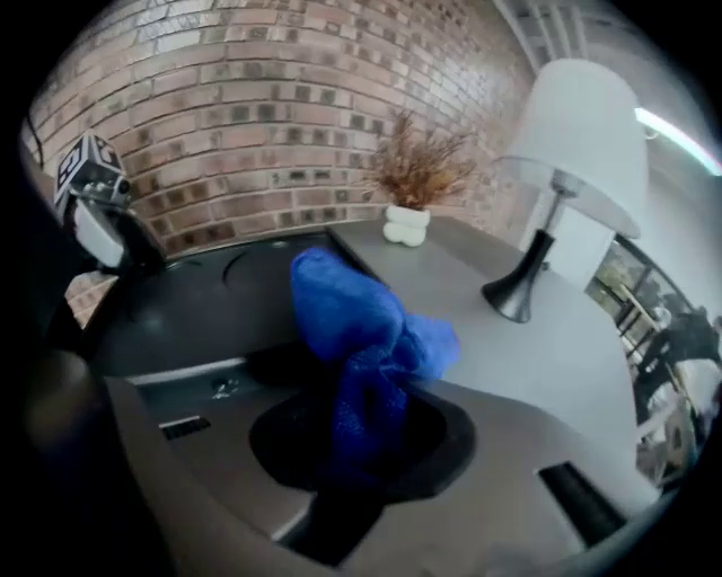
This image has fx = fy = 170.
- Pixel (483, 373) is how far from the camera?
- It's roughly 14.6 centimeters from the lens.
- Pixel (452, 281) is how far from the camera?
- It's roughly 28.0 centimeters from the lens.
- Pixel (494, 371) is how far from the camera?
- It's roughly 14.8 centimeters from the lens.
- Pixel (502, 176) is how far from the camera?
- It's roughly 94.8 centimeters from the lens.
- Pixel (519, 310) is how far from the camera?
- It's roughly 20.7 centimeters from the lens.
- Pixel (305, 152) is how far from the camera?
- It's roughly 39.4 centimeters from the lens.
